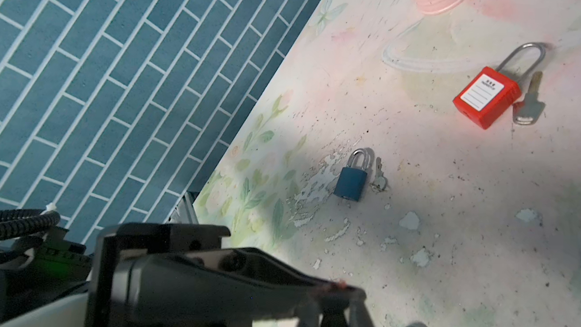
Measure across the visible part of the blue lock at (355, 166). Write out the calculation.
Actual span ≈ 6.7 cm
Endpoints: (345, 198), (361, 148)
Apparent span = √((361 − 345)² + (198 − 148)²) = 52 px
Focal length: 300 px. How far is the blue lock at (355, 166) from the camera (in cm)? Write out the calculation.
Distance from the camera = focal length × actual span ÷ apparent span = 300 × 6.7 ÷ 52 = 38.7 cm
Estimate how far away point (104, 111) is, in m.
0.59
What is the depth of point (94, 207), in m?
0.63
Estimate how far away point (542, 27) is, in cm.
29.9
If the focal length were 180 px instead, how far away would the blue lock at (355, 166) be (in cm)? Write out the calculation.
Distance from the camera = focal length × actual span ÷ apparent span = 180 × 6.7 ÷ 52 = 23.2 cm
